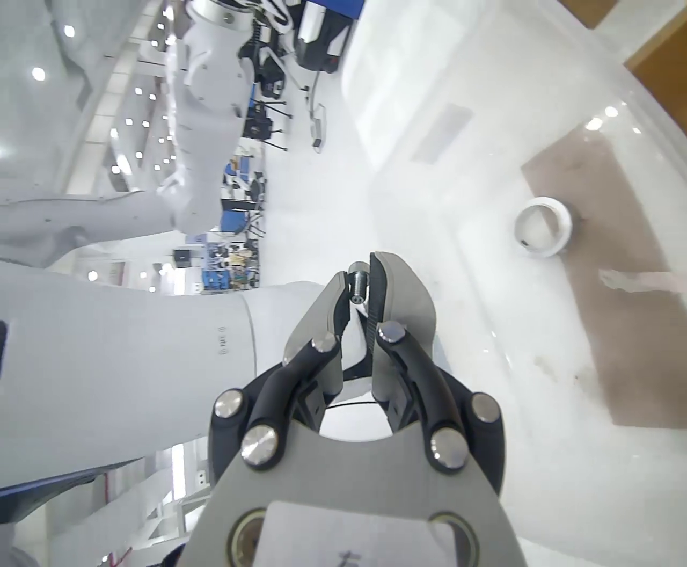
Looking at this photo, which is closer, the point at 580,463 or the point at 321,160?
the point at 580,463

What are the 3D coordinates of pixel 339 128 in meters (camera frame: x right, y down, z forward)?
(-0.090, -1.116, 2.005)

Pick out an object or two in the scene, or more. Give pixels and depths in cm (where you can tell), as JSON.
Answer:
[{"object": "brown sheet", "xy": [618, 322], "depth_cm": 17.4}, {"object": "white ring", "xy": [542, 225]}]

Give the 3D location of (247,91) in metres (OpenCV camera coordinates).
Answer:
(-0.163, -0.279, 0.389)

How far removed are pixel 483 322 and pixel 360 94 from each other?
0.423m

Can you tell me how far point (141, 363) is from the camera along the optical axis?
0.968 feet

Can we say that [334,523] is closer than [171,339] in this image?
Yes

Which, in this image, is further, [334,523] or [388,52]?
[388,52]

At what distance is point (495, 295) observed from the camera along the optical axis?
0.257m

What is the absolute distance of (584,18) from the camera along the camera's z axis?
162 mm

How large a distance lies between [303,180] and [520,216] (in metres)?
2.687

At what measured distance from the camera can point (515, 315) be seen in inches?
9.47

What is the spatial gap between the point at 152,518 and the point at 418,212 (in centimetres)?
519.3

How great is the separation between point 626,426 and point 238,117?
584 mm

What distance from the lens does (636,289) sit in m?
0.165

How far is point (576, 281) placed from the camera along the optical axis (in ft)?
0.645

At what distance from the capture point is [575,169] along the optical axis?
0.633 feet

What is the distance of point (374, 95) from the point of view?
0.412 m
